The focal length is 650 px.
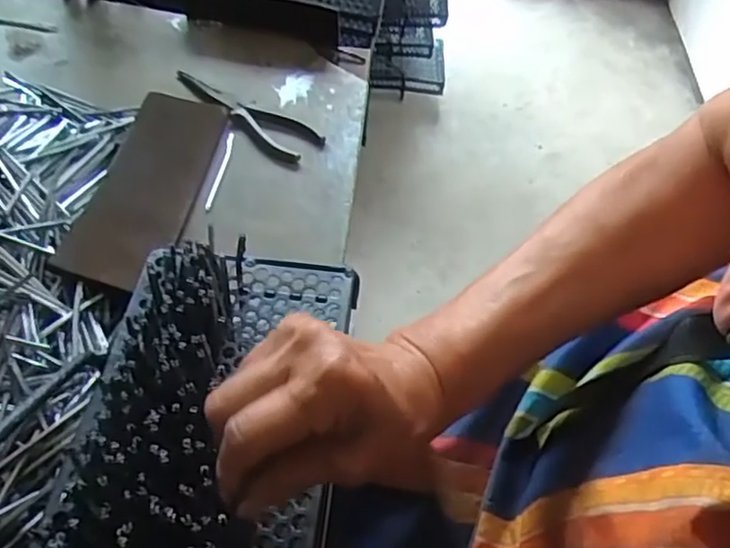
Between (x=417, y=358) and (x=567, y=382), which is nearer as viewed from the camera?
(x=417, y=358)

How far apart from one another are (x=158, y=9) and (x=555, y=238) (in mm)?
660

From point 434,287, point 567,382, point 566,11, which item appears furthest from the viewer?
point 566,11

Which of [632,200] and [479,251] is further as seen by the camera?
[479,251]

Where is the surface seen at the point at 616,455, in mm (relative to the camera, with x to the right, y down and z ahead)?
(119, 86, 307)

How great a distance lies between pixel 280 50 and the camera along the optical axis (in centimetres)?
76.9

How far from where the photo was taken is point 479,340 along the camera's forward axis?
322mm

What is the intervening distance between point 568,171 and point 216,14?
3.073 ft

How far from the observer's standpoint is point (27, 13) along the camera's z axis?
2.557ft

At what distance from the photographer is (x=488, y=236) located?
131.8 centimetres

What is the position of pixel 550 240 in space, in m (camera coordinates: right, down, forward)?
(0.100, -0.018, 0.349)

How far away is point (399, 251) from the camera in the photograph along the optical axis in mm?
1284

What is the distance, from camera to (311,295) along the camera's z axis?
0.45 metres

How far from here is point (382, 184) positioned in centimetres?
138.3

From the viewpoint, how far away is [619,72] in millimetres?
1686

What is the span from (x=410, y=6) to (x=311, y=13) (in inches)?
26.97

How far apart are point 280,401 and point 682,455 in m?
0.17

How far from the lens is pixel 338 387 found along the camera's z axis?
26.5cm

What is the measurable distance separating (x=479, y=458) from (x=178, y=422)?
0.21 metres

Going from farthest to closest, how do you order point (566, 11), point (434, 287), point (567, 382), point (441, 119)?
point (566, 11) > point (441, 119) > point (434, 287) > point (567, 382)

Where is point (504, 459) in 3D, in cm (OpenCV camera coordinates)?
(9.0, 12.0, 41.8)

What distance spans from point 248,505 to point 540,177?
129.0 centimetres

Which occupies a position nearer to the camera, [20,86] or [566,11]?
[20,86]
